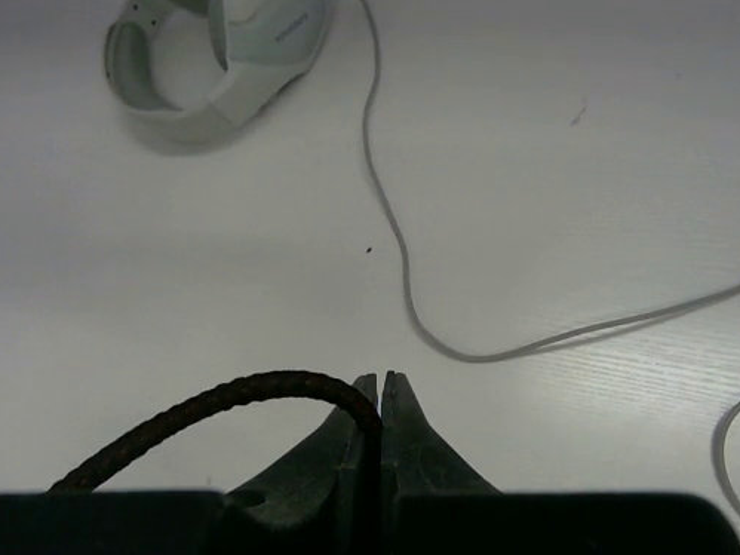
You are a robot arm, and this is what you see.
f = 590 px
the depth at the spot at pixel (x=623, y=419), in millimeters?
357 millimeters.

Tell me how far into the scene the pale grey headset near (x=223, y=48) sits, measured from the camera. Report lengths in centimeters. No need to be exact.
48 centimeters.

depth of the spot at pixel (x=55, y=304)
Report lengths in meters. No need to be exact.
0.51 meters.

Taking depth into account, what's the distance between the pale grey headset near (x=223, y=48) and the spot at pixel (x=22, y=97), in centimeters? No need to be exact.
27 centimeters.

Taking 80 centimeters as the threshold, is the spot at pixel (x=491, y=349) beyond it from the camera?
No.

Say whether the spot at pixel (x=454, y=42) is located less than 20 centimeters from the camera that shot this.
No.

